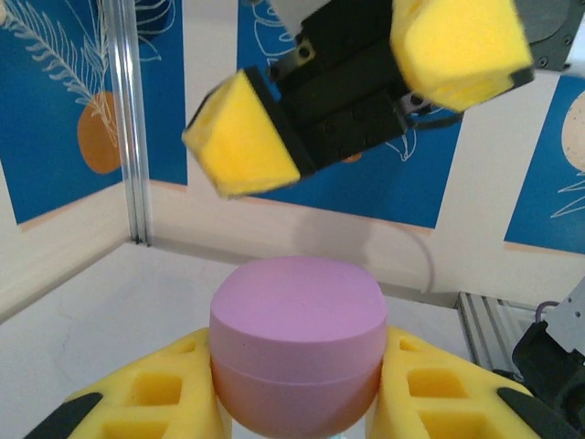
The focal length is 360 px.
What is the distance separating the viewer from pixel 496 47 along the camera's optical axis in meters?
0.089

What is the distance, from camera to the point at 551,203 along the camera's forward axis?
2.044 feet

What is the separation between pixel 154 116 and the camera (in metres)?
0.763

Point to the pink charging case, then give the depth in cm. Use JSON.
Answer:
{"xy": [297, 334], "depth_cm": 6.5}

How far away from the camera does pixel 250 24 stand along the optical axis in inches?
25.47

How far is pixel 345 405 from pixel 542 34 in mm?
234

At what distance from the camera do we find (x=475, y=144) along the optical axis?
2.037ft

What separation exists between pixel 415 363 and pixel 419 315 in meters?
0.626

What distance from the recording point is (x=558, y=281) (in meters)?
0.668

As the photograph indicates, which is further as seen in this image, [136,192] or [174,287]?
[136,192]

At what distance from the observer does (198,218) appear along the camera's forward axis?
32.61 inches

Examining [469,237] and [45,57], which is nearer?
[45,57]

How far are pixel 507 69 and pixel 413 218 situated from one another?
63.0 centimetres

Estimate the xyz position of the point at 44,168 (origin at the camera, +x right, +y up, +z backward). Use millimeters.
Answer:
(-421, 82, -602)

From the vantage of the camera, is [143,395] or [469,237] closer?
[143,395]

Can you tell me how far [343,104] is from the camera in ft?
0.568

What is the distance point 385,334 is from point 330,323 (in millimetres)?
14

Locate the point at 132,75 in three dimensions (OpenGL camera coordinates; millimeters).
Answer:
(-328, 289, -725)
